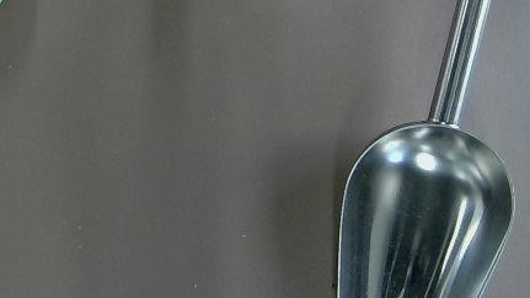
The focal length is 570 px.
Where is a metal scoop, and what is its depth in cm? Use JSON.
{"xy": [428, 203], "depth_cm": 34.3}
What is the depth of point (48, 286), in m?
0.36
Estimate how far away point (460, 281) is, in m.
0.34
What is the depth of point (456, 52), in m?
0.33
